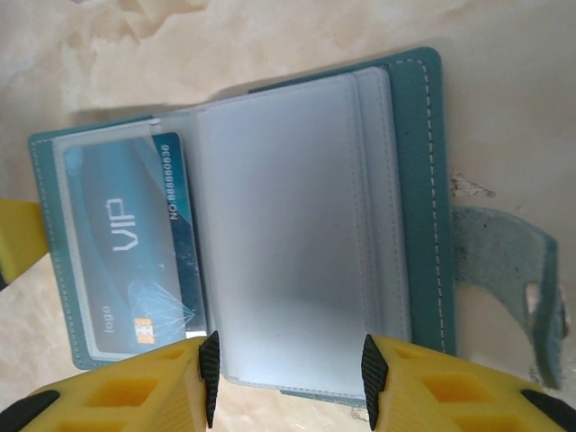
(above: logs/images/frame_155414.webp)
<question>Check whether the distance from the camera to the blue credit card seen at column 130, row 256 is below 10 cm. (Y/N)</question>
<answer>N</answer>
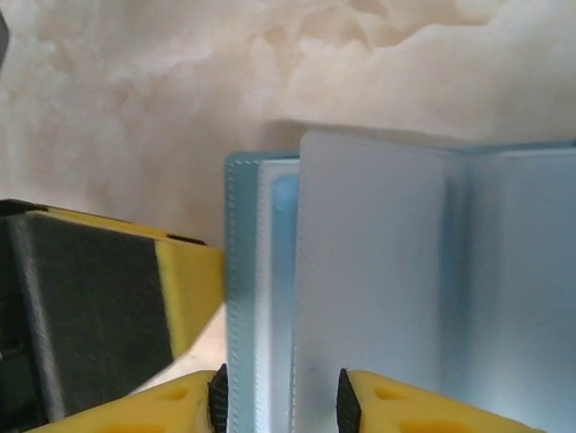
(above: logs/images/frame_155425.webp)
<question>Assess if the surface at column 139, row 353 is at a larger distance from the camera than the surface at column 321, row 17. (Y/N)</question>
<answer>N</answer>
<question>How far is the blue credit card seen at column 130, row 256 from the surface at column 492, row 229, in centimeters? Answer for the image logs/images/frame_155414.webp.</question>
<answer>12.3 cm</answer>
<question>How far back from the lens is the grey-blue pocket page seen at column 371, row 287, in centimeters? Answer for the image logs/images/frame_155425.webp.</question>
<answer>11.0 cm</answer>
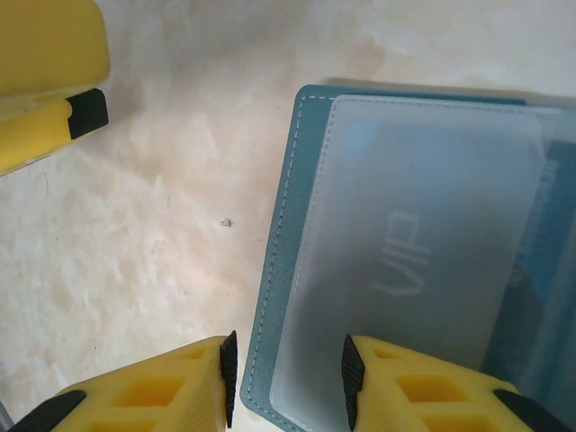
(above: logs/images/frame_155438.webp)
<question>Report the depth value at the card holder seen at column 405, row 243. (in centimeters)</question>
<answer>8.6 cm</answer>
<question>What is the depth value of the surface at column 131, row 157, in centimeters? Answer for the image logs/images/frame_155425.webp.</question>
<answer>22.0 cm</answer>
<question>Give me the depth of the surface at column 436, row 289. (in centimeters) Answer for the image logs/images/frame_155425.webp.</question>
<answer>12.1 cm</answer>
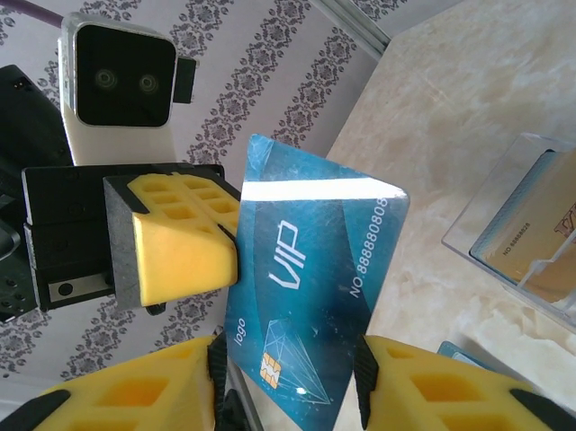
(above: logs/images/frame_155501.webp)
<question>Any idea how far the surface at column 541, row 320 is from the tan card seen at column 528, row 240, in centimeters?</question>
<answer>6.8 cm</answer>
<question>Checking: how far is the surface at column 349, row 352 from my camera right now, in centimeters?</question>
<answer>9.5 cm</answer>
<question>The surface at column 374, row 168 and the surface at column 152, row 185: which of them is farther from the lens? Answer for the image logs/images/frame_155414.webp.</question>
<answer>the surface at column 152, row 185</answer>
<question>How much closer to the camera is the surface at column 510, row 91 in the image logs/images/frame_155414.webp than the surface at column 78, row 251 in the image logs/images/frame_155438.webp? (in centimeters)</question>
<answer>10.3 cm</answer>
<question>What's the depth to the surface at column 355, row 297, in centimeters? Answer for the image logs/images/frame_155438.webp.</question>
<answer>9.3 cm</answer>
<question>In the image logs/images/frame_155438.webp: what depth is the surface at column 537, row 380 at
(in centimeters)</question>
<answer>7.2 cm</answer>
